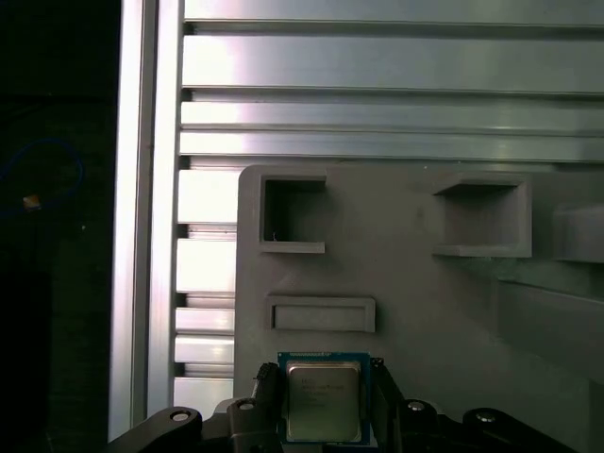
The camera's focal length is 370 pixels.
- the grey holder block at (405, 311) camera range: 204 mm
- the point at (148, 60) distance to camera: 218 mm
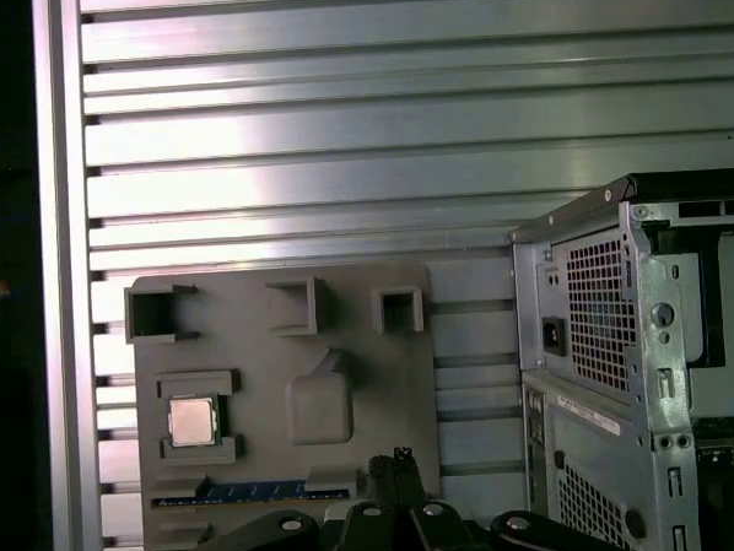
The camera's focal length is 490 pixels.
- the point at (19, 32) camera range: 1242 mm
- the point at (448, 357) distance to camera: 359 mm
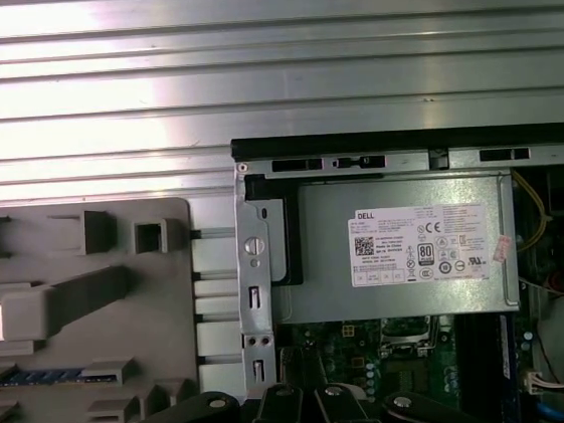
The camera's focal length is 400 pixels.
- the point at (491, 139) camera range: 210 mm
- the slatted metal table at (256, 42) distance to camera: 384 mm
